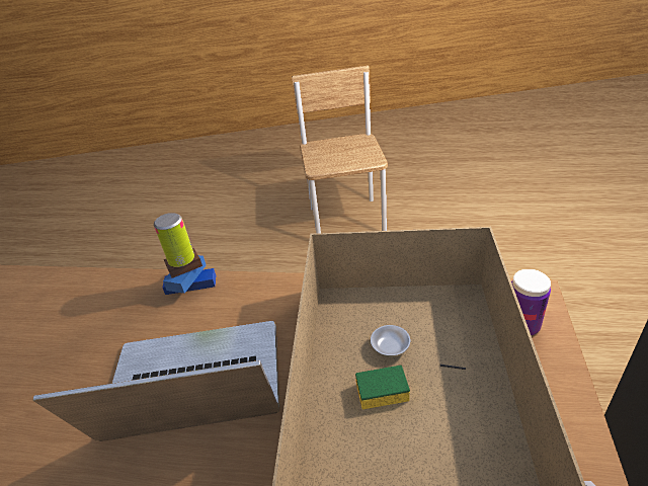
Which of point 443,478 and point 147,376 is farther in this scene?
point 147,376

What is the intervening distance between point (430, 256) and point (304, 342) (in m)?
0.373

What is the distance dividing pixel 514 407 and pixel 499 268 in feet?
0.871

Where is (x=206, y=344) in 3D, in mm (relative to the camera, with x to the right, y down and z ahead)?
(-263, 227, 1053)

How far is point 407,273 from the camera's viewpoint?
112.8 cm

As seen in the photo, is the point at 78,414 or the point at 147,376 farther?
the point at 147,376

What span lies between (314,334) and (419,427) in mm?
308

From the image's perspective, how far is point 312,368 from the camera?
0.985 meters

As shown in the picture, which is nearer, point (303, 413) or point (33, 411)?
point (303, 413)

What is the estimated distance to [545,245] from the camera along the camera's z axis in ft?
8.309

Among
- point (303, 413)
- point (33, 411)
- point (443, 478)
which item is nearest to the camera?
point (443, 478)

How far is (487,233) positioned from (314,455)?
58.4cm

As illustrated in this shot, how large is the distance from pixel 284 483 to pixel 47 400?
0.387m

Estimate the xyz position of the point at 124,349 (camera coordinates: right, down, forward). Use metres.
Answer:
(-0.451, 0.241, 1.065)

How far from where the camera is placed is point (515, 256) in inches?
97.82

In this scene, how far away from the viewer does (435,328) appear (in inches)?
40.83

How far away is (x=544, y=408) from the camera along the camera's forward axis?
0.723 meters

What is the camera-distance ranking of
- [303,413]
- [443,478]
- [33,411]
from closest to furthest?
[443,478] < [303,413] < [33,411]

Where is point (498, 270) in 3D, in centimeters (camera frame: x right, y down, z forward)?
(35.7, 5.7, 96.6)

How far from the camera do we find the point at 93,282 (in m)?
1.287

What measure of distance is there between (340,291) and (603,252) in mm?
1904

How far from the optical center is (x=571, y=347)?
96.5 centimetres

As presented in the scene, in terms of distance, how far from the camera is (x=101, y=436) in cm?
88.2
